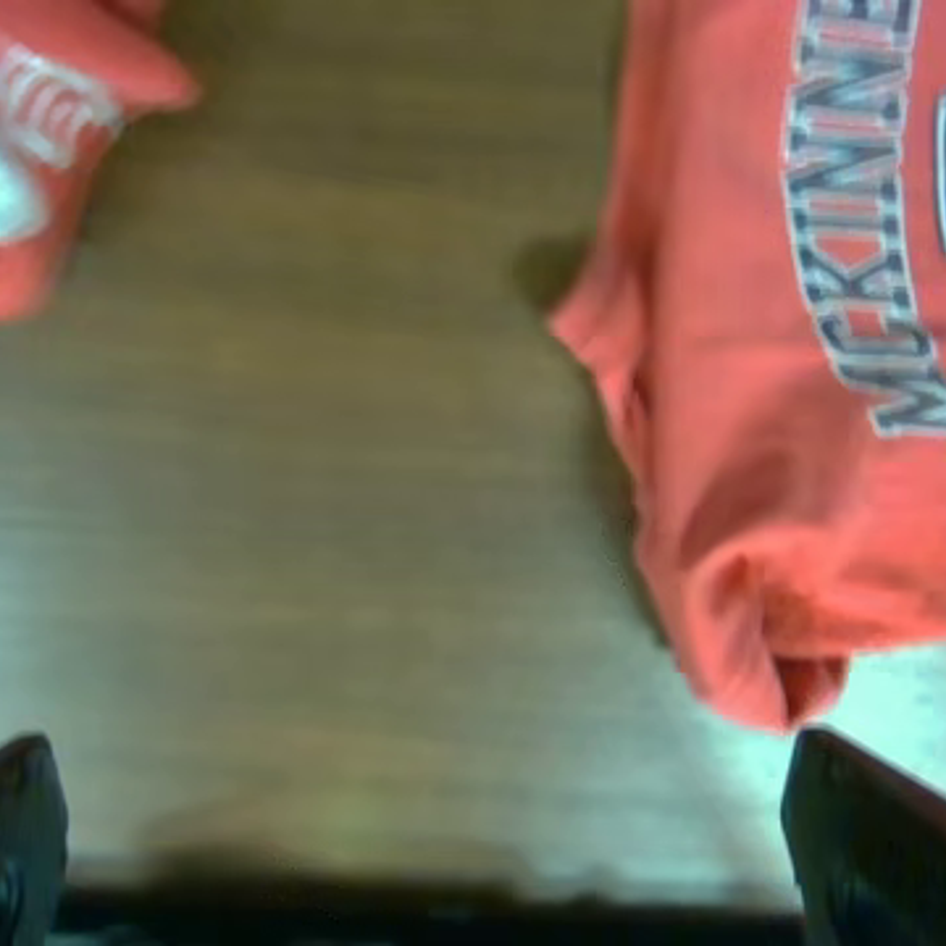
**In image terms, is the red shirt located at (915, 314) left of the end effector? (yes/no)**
No

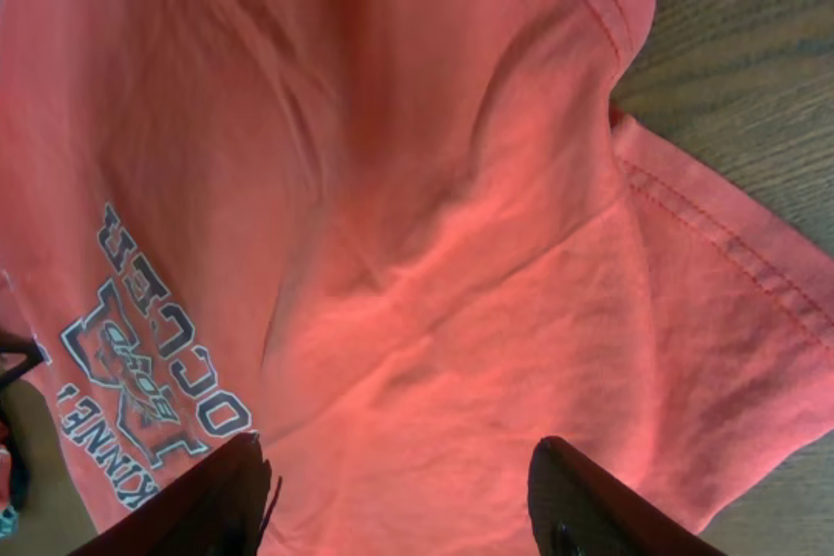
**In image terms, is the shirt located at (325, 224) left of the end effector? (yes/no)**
Yes

